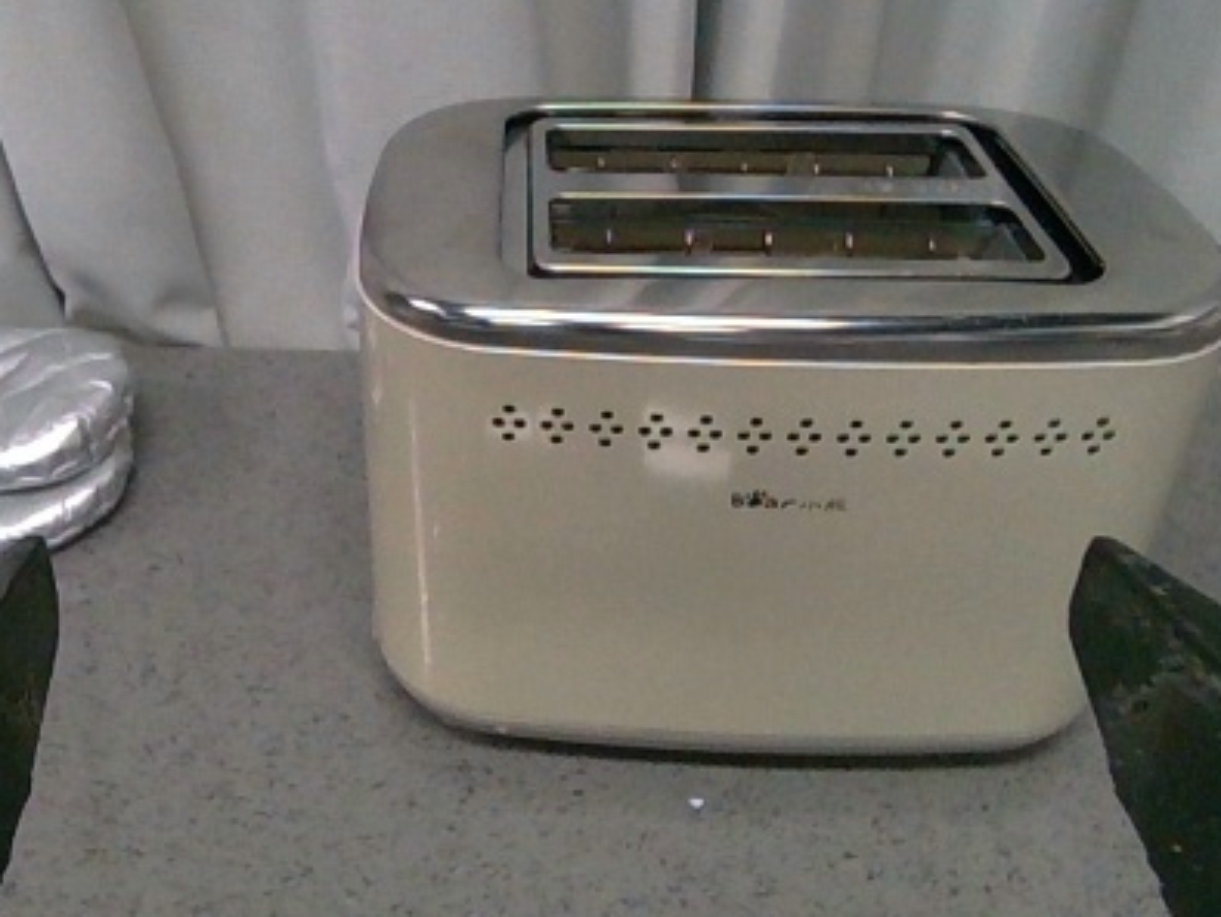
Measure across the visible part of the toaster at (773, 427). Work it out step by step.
True size ≈ 23.0 cm
Opposite edges: (367, 419), (1188, 437)
Size in pixels = √((1188 − 367)² + (437 − 419)²) = 821 px
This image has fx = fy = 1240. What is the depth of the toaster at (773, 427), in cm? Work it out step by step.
Distance = focal length × true size / size in pixels = 1240 × 23.0 / 821 = 34.7 cm
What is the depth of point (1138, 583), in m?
0.092
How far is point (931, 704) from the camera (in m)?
0.390
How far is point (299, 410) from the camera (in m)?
0.592
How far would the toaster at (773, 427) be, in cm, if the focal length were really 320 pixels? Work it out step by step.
Distance = focal length × true size / size in pixels = 320 × 23.0 / 821 = 9.0 cm
